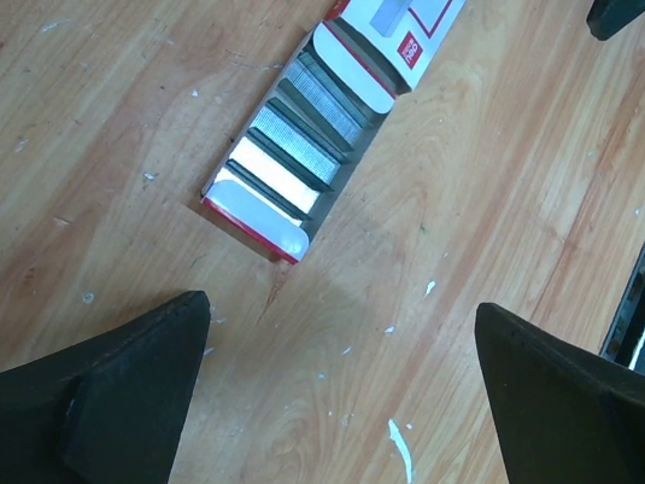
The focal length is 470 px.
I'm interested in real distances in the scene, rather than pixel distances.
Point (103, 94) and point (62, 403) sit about 9 cm from each other.
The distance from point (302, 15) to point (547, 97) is 13 cm.
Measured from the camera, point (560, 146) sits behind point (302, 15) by 7 cm.
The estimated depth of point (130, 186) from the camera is 14 cm.
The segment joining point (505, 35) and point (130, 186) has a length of 17 cm.
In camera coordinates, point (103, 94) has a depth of 14 cm.
